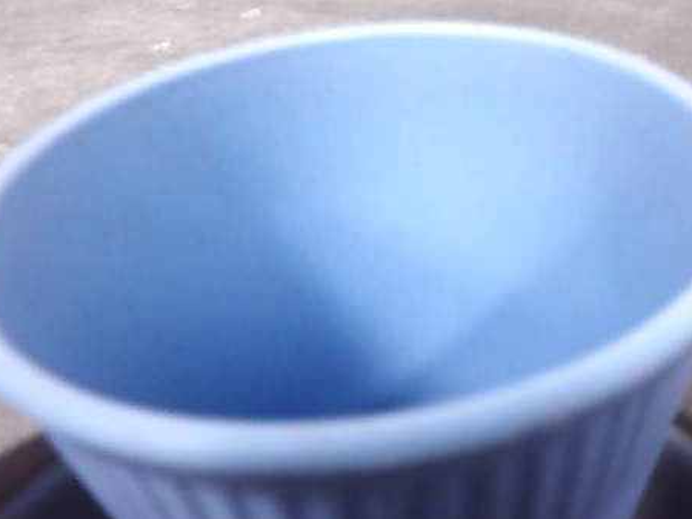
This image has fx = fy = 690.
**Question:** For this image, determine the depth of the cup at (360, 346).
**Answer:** 13.0 centimetres

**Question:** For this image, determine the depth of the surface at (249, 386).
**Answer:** 12.2 centimetres

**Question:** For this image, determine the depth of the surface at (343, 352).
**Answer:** 13.0 centimetres

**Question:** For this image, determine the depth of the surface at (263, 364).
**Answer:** 12.3 centimetres

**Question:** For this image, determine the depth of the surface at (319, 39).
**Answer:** 10.8 centimetres

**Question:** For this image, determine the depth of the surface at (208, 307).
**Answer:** 11.1 centimetres

